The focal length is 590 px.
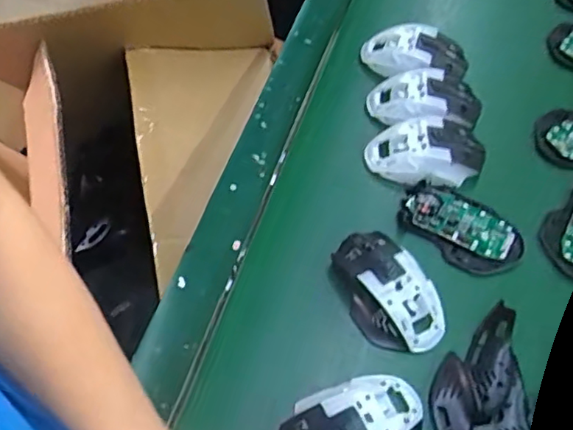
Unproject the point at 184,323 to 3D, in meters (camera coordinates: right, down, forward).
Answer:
(-0.090, 0.095, 0.513)

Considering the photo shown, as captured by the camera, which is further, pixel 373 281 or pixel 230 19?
pixel 230 19

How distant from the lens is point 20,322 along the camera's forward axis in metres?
0.313

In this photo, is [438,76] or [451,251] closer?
[451,251]

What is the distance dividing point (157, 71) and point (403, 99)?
28.0 cm

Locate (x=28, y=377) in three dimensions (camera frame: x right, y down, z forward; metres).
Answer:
(-0.143, 0.090, 0.319)

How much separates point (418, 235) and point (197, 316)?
0.221 meters

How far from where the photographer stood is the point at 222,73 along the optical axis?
715mm

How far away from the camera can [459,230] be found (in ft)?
1.835

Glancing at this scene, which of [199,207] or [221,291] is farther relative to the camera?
[199,207]

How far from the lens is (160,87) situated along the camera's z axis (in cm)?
67.5

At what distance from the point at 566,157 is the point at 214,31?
1.302ft

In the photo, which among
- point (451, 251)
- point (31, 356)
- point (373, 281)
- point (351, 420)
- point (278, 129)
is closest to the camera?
point (31, 356)

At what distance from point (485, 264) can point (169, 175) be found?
1.126 ft

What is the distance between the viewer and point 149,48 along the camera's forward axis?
2.165 ft

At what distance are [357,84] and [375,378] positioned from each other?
33.2 centimetres

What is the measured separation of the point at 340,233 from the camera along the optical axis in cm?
62.4

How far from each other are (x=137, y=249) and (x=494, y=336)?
0.476 metres

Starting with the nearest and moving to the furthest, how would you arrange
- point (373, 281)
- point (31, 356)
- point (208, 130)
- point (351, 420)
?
point (31, 356) → point (351, 420) → point (373, 281) → point (208, 130)

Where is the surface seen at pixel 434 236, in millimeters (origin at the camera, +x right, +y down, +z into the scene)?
(138, 20, 563)

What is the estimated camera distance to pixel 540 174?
61.1 centimetres

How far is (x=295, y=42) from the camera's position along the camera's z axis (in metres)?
0.692

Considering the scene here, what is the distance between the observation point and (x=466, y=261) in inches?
21.73
